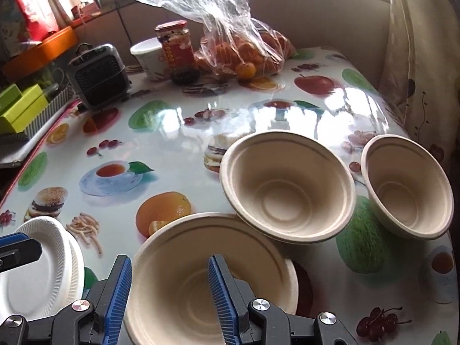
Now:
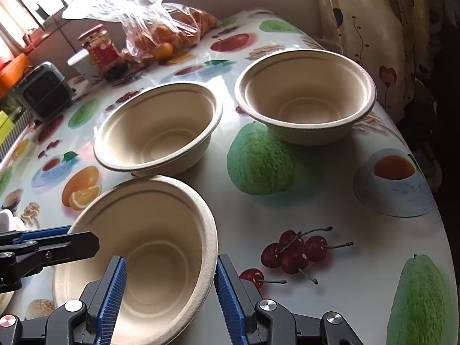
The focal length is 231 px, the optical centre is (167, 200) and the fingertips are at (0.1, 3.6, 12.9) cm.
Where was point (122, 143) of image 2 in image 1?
[239, 180]
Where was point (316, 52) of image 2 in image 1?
[420, 149]
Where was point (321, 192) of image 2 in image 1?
[399, 277]
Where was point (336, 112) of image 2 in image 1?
[417, 209]
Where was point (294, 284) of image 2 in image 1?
out of view
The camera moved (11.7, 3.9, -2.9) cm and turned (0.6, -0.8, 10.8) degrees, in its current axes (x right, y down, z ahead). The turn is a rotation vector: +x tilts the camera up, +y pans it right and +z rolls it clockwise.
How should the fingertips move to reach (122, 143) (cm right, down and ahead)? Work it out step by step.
In image 1: (239, 180)
Lens distortion: small
Without the rotation = (239, 180) rotated by (-0.6, 0.8, -10.8) degrees = (238, 169)
Disparity in x = 238 - 122 = 116 px
Pixels from centre = 238 - 167 = 71 px
Depth = (focal length * move right - pixels from centre * move ahead) / disparity = (231 * 11.7 - 71 * (-2.9)) / 116 = (2702.7 - (-205.9)) / 116 = 2908.6 / 116 = 25.1 cm
Right of the camera ≈ -5.1 cm
Down from the camera ≈ -6.5 cm
From the fingertips = (right, down, depth) - fingertips = (-5.1, -6.5, 25.1) - (0.1, 3.6, 12.9) = (-5.2, -10.1, 12.2) cm
Is that point where the fingertips would close? no
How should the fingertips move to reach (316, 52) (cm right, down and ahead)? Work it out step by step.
In image 1: (420, 149)
Lens distortion: too large to triangulate
Estimated depth ≈ 16.3 cm
Right of the camera ≈ 15.3 cm
Down from the camera ≈ -15.2 cm
From the fingertips = (right, down, depth) - fingertips = (15.3, -15.2, 16.3) - (0.1, 3.6, 12.9) = (15.2, -18.8, 3.4) cm
Is that point where the fingertips would close? no
